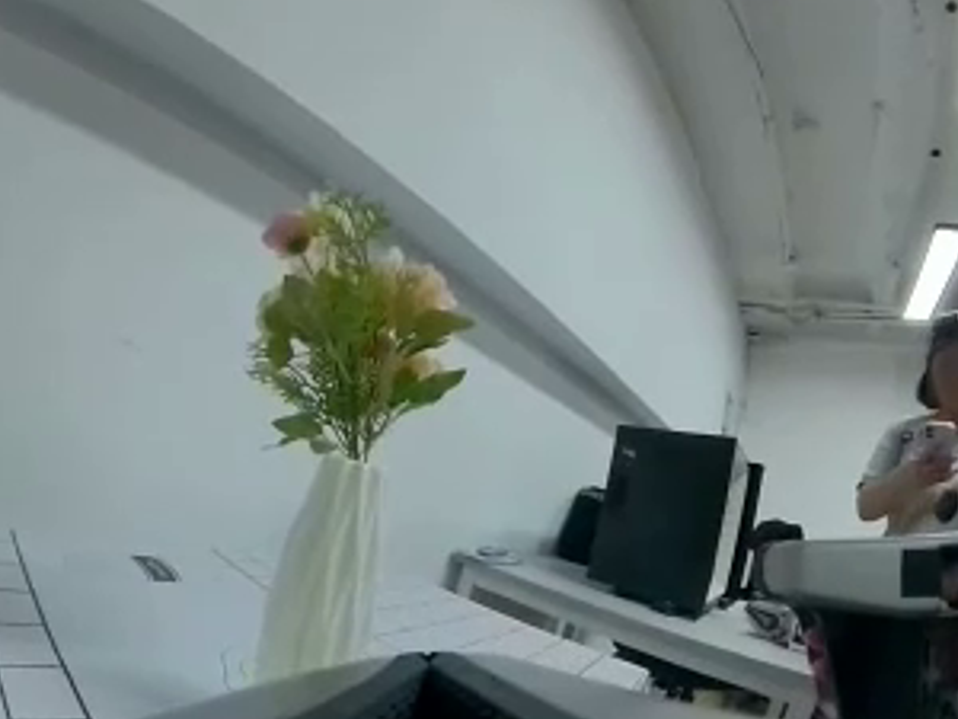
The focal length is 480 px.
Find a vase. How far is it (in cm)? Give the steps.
Location: (320, 567)
Edge pixels: (279, 564), (376, 583)
Size in pixels = √((376 - 279)² + (583 - 564)²) = 99 px
True size ≈ 6.3 cm
Depth = focal length × true size / size in pixels = 480 × 6.3 / 99 = 30.5 cm
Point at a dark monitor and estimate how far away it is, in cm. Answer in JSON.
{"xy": [669, 519], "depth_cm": 125.3}
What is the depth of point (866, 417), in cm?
346.9
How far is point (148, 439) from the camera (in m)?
0.732
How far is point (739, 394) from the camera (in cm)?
410.1
